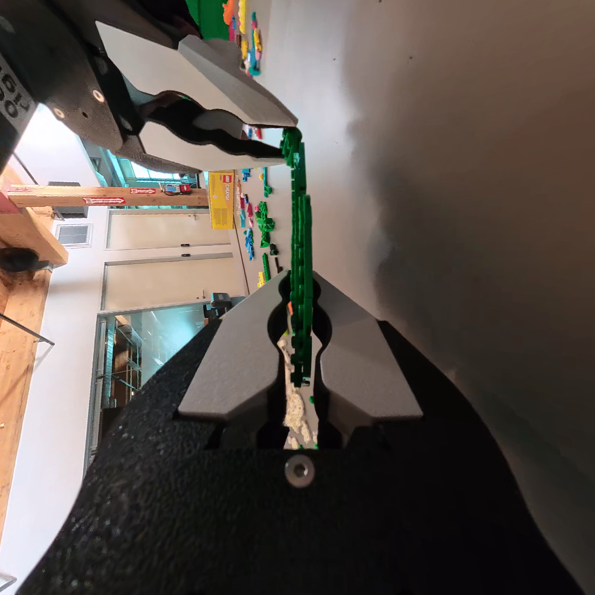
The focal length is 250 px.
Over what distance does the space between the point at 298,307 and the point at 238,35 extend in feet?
1.594

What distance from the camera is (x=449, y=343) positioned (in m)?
0.101

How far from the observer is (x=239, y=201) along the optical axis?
546mm

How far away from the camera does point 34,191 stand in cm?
302.1

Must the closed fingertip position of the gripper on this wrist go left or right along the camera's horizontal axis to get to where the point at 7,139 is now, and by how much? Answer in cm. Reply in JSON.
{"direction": "left", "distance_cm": 15.8}

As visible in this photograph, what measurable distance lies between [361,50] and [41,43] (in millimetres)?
166

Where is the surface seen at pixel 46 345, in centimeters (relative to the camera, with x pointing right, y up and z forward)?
(-342.7, -65.8, 340.6)

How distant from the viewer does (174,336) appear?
156.85 inches

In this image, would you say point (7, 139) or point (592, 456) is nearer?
point (592, 456)

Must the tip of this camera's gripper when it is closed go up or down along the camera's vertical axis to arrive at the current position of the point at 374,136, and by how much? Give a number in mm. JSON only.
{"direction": "up", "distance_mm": 67}

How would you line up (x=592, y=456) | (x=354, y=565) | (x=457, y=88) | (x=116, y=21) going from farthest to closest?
(x=116, y=21) > (x=457, y=88) > (x=592, y=456) > (x=354, y=565)

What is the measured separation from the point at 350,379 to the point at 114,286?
5029 mm

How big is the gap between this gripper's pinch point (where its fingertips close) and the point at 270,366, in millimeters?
85

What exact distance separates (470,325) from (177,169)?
0.671 feet

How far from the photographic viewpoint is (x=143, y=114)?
0.166 metres

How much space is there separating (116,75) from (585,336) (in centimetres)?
24.3

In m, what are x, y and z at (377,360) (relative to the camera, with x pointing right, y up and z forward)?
(0.025, -0.020, 0.079)

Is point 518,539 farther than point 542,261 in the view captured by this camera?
No

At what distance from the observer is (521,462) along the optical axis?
0.266 ft

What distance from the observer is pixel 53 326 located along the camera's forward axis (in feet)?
11.647

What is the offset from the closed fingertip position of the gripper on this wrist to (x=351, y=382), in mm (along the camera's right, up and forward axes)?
(15, -40, -80)

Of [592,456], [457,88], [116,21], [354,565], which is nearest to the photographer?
[354,565]

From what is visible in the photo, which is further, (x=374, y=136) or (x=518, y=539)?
(x=374, y=136)

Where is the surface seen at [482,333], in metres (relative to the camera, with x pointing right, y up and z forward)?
(0.065, -0.013, 0.088)

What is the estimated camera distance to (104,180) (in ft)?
15.446

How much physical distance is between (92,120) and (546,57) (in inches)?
8.87

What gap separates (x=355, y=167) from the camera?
147mm
